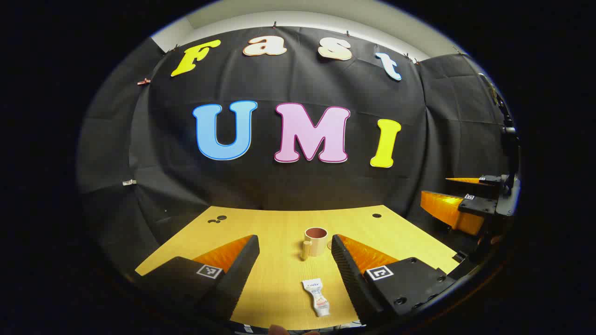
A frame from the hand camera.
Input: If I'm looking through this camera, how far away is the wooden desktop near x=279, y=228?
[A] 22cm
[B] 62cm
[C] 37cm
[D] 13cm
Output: [B]
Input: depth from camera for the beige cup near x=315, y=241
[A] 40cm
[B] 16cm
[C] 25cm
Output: [A]
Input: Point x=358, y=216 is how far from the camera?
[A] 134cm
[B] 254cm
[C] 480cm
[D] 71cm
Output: [D]
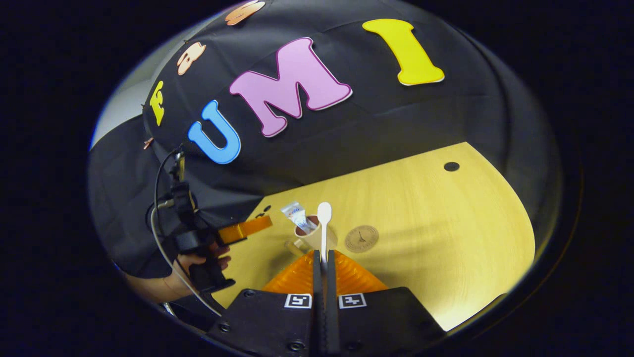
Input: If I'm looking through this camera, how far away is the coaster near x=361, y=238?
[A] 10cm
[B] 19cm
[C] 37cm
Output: [C]
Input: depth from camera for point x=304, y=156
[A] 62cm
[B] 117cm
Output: [A]
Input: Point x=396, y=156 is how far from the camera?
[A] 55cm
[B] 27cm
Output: [A]
